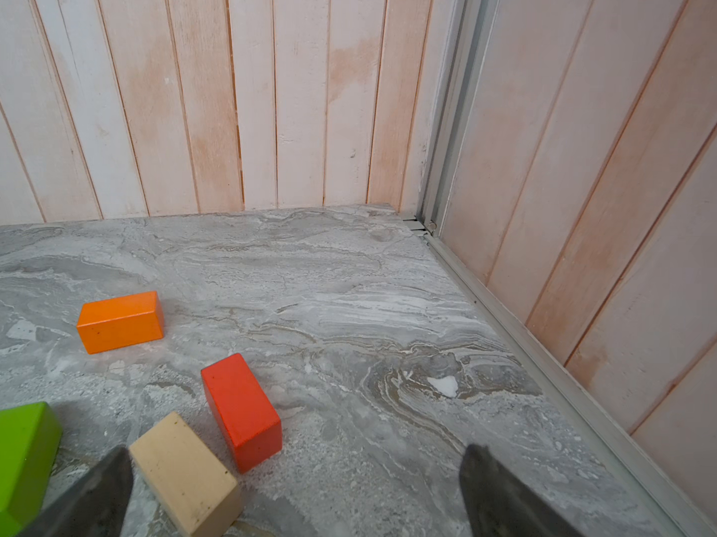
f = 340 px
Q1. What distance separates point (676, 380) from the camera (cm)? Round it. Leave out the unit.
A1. 26

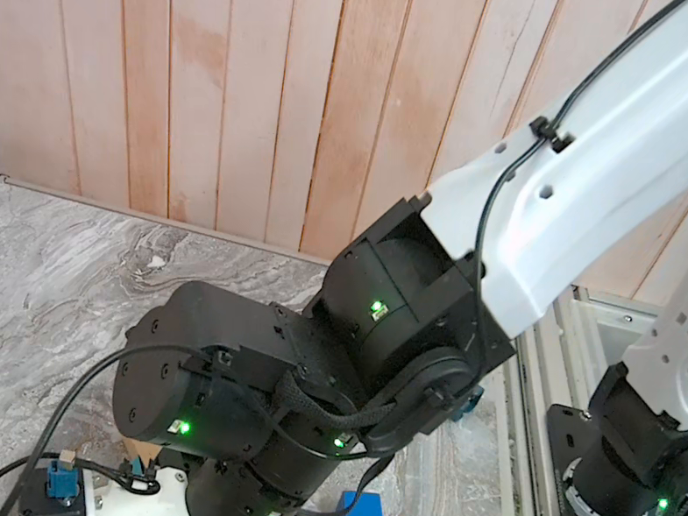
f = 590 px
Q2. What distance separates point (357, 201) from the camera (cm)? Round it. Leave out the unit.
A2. 76

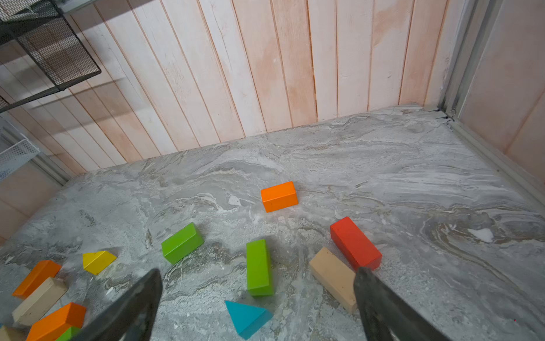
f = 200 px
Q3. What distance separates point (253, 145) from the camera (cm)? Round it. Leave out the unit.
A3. 52

